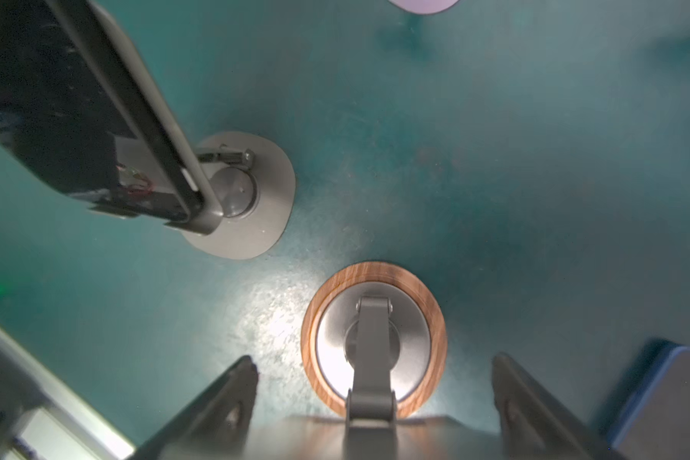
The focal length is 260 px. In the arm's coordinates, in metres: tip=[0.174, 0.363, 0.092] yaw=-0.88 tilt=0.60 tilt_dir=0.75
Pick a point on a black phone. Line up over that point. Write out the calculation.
Black phone: at (76, 122)
Where the gripper would land: (366, 355)
Offset right in the image ≈ -0.089 m
Offset up in the image ≈ 0.079 m
Image right, in the arm's axes = (cos(yaw), sin(yaw)) = (cos(-0.88), sin(-0.88)) = (0.637, -0.771)
Image up, in the arm's axes = (-sin(yaw), cos(yaw)) = (0.771, 0.637)
Move = offset right × image right + offset up × image up = -0.089 × (0.637, -0.771) + 0.079 × (0.771, 0.637) = (0.004, 0.119) m
New position = tip + move = (0.174, 0.363) + (0.004, 0.119) = (0.178, 0.482) m
Length of the move = √(0.004² + 0.119²) = 0.119 m
Lined up already (within 0.02 m)? 0.119 ≥ 0.02, so no
